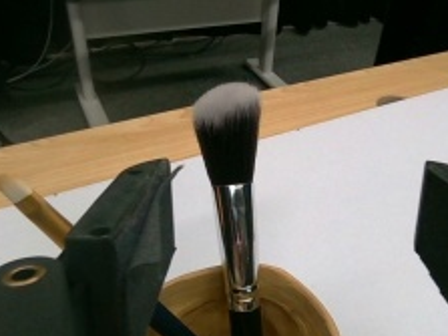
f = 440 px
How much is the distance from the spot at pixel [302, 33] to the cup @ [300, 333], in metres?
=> Around 2.379 metres.
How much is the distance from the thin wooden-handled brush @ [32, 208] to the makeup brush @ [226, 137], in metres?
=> Around 0.066 metres.
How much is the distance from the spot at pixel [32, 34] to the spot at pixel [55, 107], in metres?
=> Around 0.268 metres.
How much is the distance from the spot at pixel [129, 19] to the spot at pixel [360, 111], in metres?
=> Around 1.339 metres.
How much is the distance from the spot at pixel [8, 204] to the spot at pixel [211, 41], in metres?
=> Around 1.965 metres.
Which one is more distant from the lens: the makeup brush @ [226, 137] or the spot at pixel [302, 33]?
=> The spot at pixel [302, 33].
